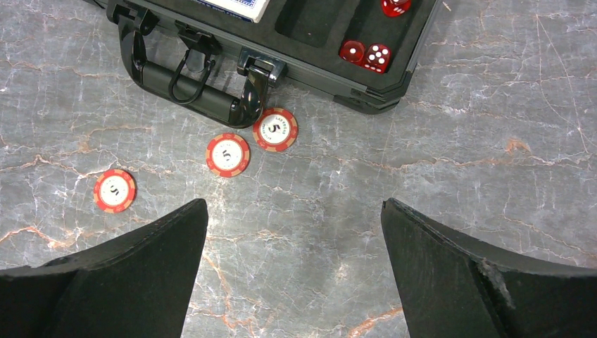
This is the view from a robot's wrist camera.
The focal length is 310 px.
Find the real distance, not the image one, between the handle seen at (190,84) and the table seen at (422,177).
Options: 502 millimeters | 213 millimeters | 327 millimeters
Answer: 213 millimeters
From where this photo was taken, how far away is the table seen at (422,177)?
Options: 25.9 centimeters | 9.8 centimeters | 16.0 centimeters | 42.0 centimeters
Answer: 25.9 centimeters
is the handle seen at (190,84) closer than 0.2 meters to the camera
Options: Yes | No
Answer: No
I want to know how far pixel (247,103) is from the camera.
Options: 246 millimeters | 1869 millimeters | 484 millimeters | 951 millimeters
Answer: 246 millimeters
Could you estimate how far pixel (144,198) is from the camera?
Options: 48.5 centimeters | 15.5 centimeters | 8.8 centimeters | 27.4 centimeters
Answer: 27.4 centimeters
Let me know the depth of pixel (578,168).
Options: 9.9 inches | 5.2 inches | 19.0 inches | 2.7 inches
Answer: 9.9 inches
